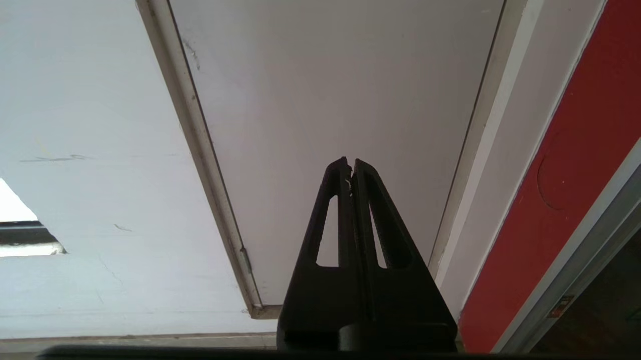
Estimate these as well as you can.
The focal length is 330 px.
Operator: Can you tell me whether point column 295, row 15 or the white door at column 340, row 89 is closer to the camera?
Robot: point column 295, row 15
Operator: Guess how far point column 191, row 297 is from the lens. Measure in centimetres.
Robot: about 96.3 centimetres
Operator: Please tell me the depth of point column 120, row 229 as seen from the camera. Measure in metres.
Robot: about 0.769 metres
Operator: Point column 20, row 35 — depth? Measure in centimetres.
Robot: about 49.1 centimetres
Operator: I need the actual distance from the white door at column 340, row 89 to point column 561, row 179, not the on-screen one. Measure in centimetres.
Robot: about 41.3 centimetres
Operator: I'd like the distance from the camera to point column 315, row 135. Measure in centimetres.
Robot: about 64.1 centimetres
